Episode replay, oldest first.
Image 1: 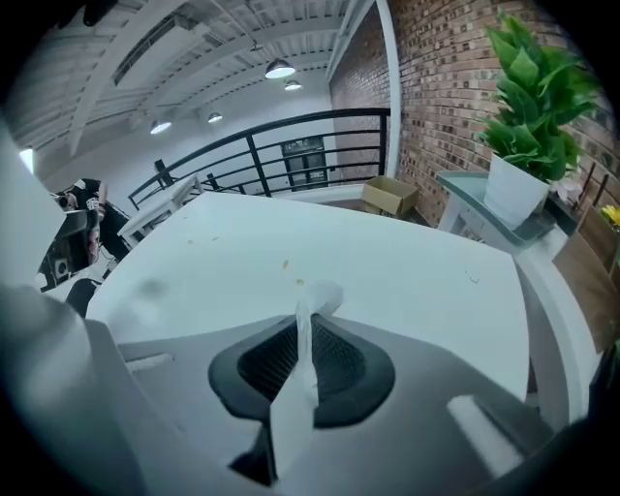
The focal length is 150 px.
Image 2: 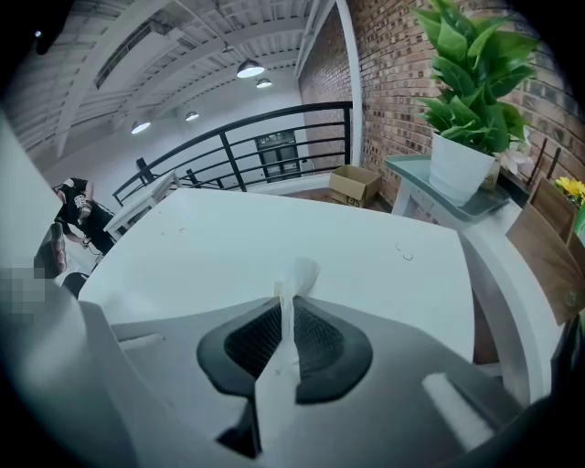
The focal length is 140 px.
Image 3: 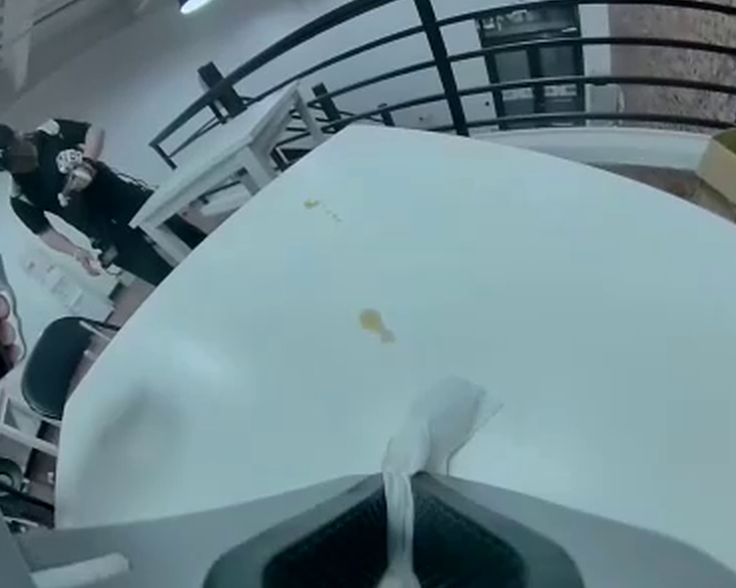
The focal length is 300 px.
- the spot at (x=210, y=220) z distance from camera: 306.4cm.
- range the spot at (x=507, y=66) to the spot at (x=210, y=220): 552.9cm.
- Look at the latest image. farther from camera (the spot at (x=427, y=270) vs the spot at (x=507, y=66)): The spot at (x=507, y=66).
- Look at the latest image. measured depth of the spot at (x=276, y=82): 441.0cm.
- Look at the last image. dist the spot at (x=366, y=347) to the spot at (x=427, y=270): 5.8cm.
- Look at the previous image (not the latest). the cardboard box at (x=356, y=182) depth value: 107.8cm.
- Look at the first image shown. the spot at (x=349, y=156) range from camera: 345.5cm.
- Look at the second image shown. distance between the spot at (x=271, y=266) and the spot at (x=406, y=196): 36.8cm.
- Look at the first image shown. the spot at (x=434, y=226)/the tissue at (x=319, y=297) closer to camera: The tissue at (x=319, y=297).
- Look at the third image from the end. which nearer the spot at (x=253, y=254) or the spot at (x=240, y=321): The spot at (x=240, y=321).
